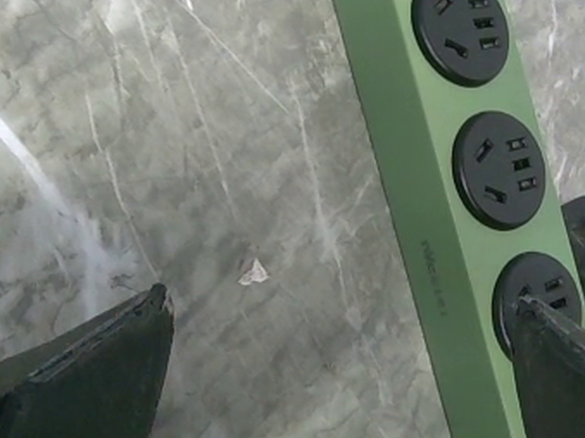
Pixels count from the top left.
Operator: Where along the depth axis is the spot at column 73, row 233, counting from the camera? No need to be exact. Spell it out.
Robot: Seven inches
Operator: Tell me if the spot at column 320, row 207 is nearer to the camera than 4 inches.
Robot: No
Operator: Checking: how far is the spot at column 456, row 381 from my camera right now? No need to be exact. Spell it out.
Robot: Eight inches
Operator: How do the spot at column 204, row 221 and the spot at column 147, row 395 compare, which is closer to the camera?
Robot: The spot at column 147, row 395
Operator: Which of the two, the spot at column 126, row 435 or the spot at column 214, row 199, is further from the camera?
Robot: The spot at column 214, row 199
